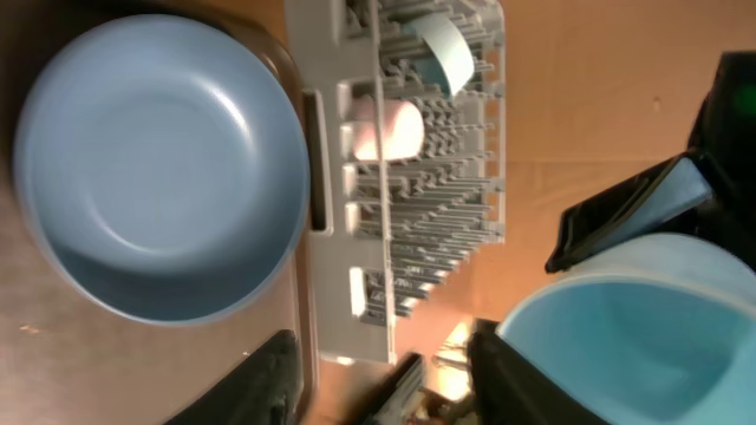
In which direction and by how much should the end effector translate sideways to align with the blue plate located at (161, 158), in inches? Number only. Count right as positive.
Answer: -6.4
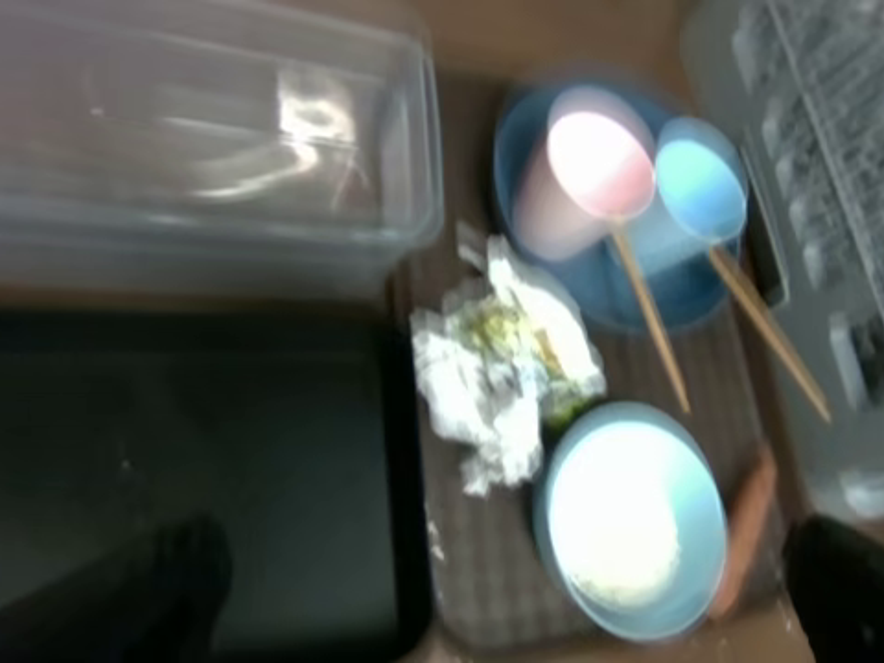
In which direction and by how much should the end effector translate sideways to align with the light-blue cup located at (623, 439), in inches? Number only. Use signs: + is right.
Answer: +2.9
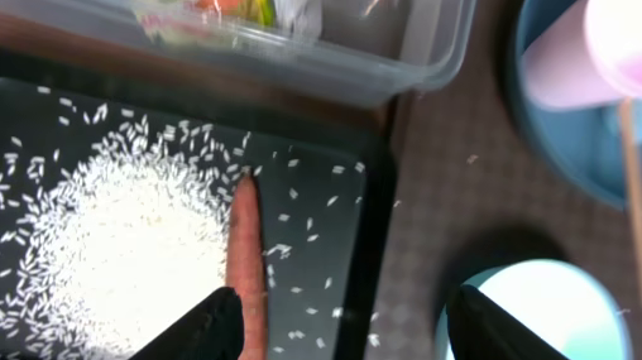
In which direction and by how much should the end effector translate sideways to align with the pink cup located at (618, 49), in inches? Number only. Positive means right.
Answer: +7.1
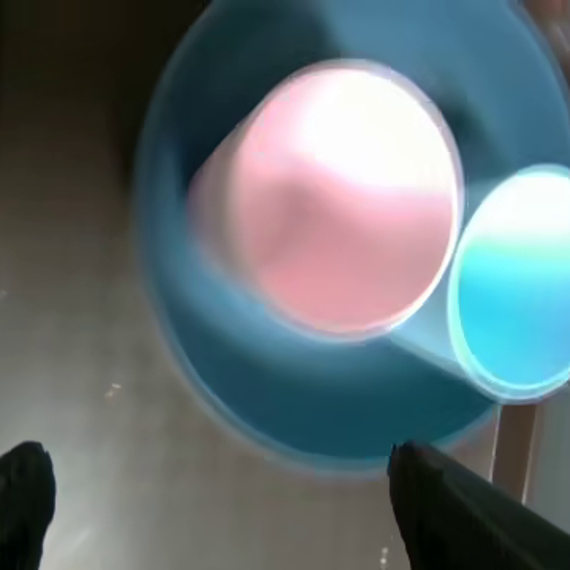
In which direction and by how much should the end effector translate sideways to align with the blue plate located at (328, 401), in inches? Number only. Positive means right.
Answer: +2.0
